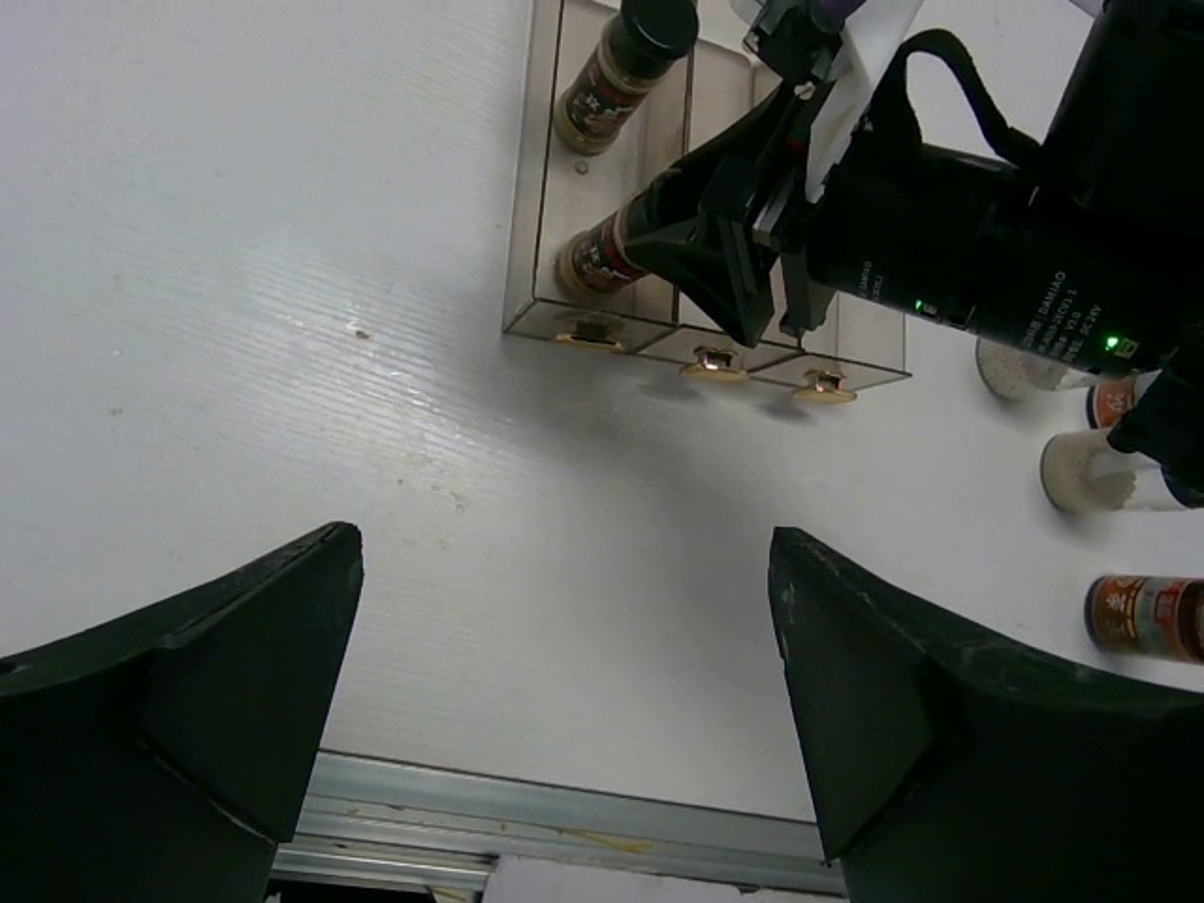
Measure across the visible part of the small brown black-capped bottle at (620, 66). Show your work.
True size ≈ 3.4 cm
Edges: (595, 50), (651, 87)
Size in the image = sqrt((651 - 595)^2 + (87 - 50)^2) = 67 px
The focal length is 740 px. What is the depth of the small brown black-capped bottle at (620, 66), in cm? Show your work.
Depth = focal length * true size / size in the image = 740 * 3.4 / 67 = 37.6 cm
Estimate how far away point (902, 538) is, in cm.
50.8
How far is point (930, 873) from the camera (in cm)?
8.0
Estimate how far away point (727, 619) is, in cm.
45.2
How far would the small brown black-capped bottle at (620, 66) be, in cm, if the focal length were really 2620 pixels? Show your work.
Depth = focal length * true size / size in the image = 2620 * 3.4 / 67 = 133.0 cm
